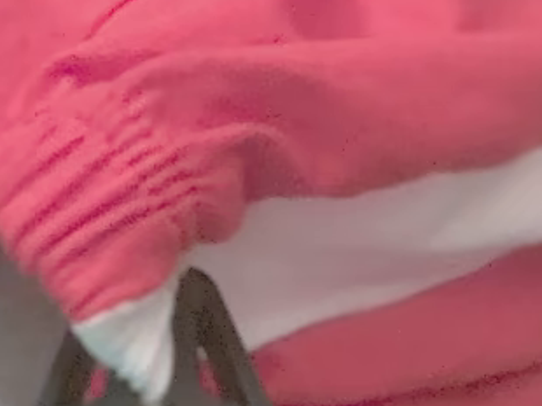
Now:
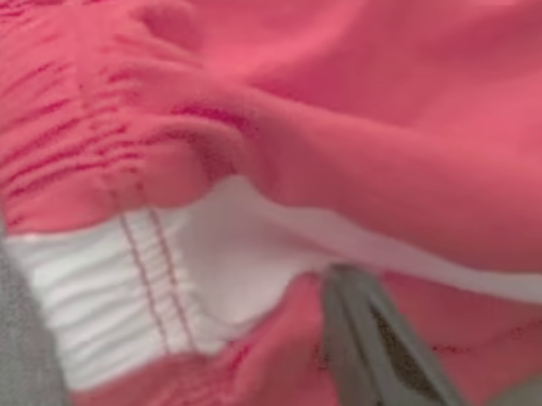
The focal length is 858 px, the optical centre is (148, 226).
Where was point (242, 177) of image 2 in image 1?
moved
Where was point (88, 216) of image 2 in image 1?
moved
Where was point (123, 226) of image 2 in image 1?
moved
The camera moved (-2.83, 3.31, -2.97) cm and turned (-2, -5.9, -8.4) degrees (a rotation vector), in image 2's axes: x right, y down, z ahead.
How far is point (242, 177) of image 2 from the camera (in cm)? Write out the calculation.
In image 1: it moved, so can't triangulate
Depth by eye ≈ 11.2 cm
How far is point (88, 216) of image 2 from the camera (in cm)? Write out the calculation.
In image 1: it moved, so can't triangulate
Depth by eye ≈ 10.5 cm
